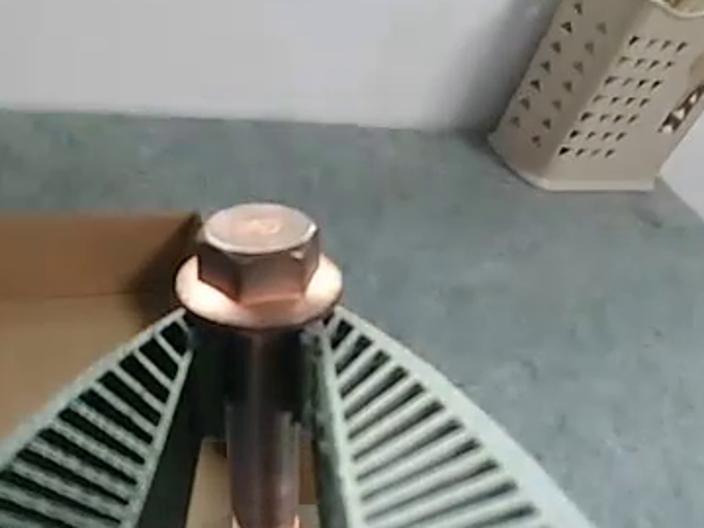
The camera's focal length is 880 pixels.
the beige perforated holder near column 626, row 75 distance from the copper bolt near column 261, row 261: 58.2 cm
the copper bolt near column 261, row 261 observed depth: 11.8 cm
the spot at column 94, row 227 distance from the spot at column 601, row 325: 33.0 cm
